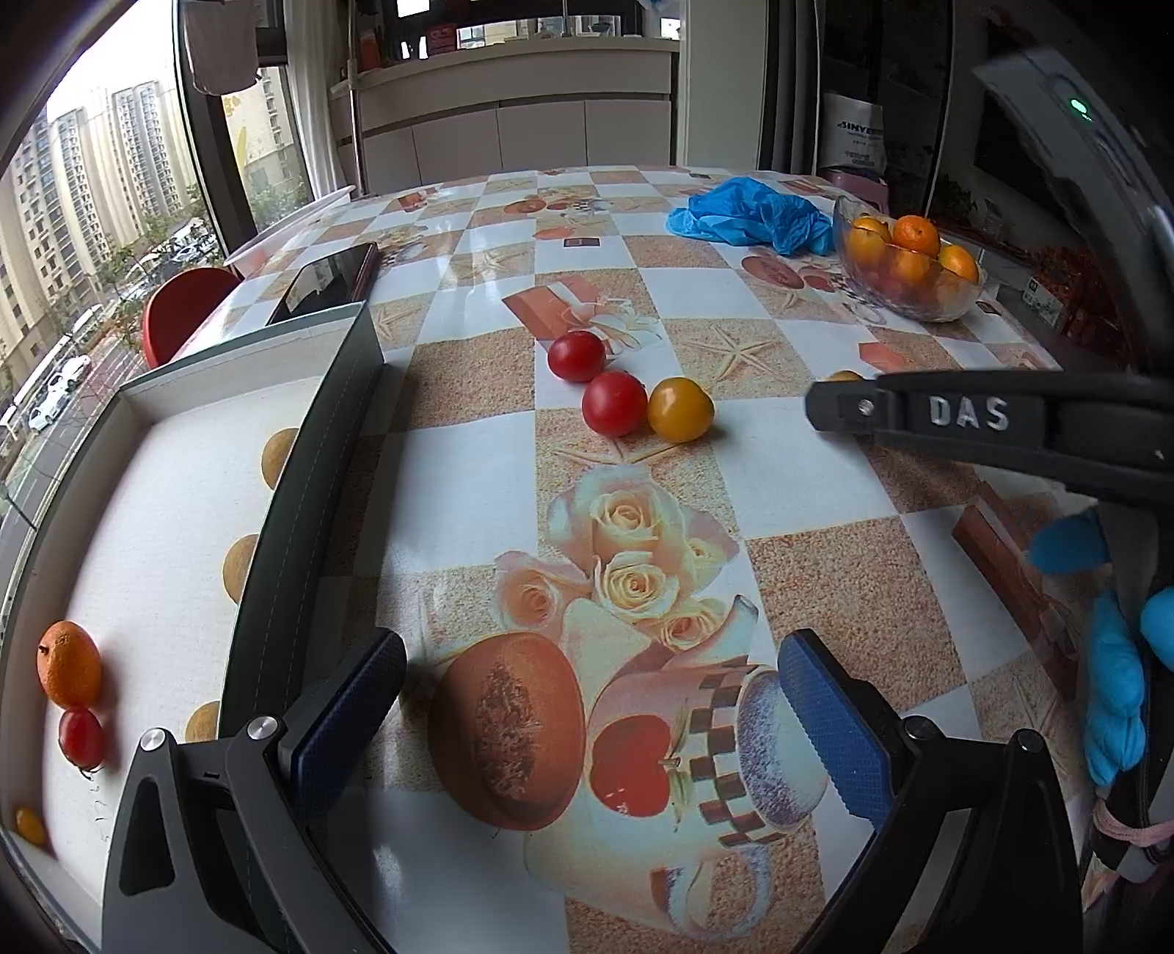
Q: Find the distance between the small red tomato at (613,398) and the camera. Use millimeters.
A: 152 millimeters
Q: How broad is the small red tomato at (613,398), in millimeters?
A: 22 millimeters
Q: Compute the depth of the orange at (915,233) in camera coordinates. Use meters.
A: 0.22 meters
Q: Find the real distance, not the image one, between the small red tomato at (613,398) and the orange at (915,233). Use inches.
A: 11 inches
